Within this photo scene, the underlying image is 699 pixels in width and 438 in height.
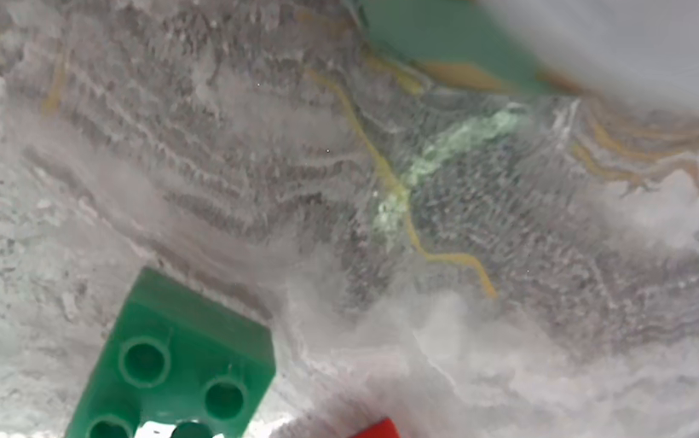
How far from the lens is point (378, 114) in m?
0.12

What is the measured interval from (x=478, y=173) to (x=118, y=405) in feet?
0.28

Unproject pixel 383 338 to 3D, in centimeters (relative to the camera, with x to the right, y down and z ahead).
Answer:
(0.7, 2.6, 13.2)

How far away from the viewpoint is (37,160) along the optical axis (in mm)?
110

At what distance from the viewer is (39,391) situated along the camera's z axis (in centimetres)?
11.8

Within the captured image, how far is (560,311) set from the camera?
0.14 m

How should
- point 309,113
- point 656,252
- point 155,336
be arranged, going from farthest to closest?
point 656,252 → point 309,113 → point 155,336

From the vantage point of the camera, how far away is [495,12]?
5.6cm

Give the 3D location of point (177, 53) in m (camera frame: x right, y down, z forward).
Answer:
(-0.034, -0.030, 0.112)

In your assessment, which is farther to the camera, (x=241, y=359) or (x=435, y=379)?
(x=435, y=379)

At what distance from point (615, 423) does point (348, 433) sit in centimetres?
6.6

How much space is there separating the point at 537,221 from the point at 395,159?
3.4 centimetres

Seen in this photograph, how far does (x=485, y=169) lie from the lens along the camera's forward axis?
5.08 inches

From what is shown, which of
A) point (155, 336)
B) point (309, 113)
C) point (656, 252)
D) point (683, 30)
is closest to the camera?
point (683, 30)

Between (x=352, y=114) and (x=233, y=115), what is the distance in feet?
0.08

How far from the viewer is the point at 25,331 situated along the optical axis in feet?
0.38

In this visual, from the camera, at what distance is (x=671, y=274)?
0.14m

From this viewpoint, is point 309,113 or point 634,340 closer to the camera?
point 309,113

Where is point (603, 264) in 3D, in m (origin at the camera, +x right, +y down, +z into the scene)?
(0.055, 0.010, 0.139)

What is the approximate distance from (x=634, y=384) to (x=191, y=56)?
123 mm

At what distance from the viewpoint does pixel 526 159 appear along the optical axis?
13.0 cm

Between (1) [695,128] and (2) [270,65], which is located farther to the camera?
(1) [695,128]

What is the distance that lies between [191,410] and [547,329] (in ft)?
0.27
